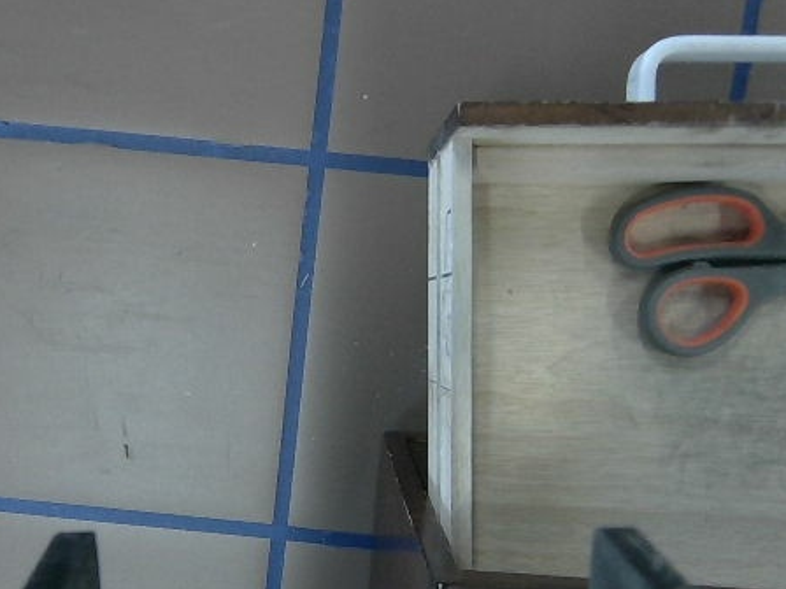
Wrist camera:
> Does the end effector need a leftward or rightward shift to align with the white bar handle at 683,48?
right
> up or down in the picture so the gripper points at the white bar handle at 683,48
up
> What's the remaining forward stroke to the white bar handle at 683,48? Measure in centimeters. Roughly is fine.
22
